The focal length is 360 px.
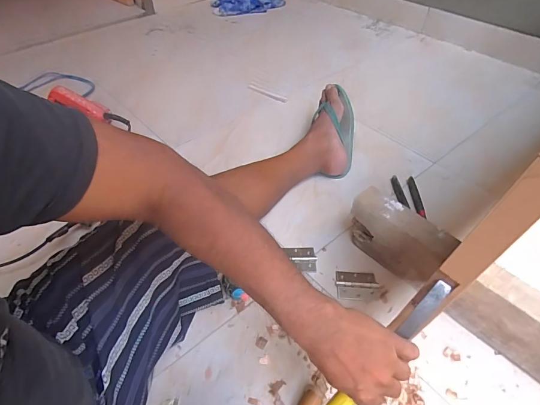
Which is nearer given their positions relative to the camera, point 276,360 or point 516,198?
point 516,198

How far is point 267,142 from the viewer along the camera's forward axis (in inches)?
37.84

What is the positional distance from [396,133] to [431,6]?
0.746m

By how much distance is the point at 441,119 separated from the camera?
106.6 centimetres

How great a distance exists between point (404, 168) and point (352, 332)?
0.610m

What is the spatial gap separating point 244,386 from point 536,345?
0.448 metres

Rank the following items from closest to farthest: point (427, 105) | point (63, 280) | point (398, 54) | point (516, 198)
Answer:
point (516, 198), point (63, 280), point (427, 105), point (398, 54)

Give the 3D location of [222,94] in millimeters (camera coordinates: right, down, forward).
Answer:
(-159, -357, 1177)

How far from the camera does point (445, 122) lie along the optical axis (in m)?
1.059

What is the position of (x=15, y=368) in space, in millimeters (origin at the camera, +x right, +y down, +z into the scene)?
(-212, 139, 284)

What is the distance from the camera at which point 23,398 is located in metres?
0.276

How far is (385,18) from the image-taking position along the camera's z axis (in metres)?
1.557

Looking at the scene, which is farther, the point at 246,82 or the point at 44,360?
the point at 246,82

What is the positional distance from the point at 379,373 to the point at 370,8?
63.39 inches

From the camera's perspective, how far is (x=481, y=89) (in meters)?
1.163

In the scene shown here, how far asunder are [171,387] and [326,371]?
0.298m

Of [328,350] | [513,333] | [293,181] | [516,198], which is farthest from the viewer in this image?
[293,181]

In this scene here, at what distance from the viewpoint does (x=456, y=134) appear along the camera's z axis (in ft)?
3.376

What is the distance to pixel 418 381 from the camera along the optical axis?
0.576m

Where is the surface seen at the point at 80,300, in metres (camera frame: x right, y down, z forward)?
(-0.269, 0.139, 0.490)

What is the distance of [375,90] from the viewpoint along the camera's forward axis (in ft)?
3.866

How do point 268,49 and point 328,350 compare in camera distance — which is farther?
point 268,49

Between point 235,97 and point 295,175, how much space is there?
47.5 centimetres
